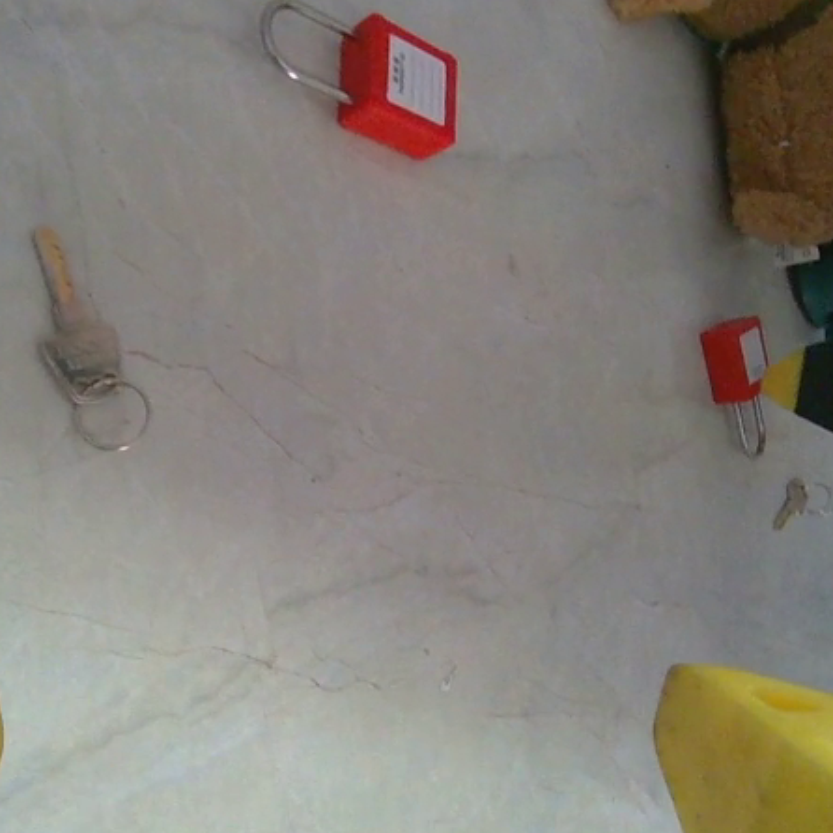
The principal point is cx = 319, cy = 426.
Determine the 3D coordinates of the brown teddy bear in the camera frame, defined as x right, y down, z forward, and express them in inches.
[11.0, -8.1, 15.7]
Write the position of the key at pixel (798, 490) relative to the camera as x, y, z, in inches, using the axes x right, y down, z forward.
[13.3, 1.8, 20.2]
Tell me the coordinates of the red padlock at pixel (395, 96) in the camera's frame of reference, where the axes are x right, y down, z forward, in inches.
[1.1, -4.9, 10.8]
